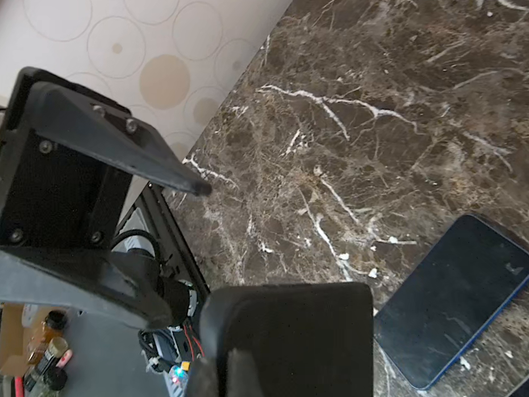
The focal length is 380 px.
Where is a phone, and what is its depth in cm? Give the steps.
Location: (475, 268)
Endpoints: (391, 361), (505, 236)
Span in the image = sqrt((505 - 391)^2 + (361 - 236)^2) = 169 px
Actual span ≈ 14.8 cm
Distance = focal length * actual span / span in the image = 380 * 14.8 / 169 = 33.3 cm
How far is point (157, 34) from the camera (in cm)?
71.3
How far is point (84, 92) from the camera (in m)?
0.202
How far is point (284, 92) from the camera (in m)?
0.631
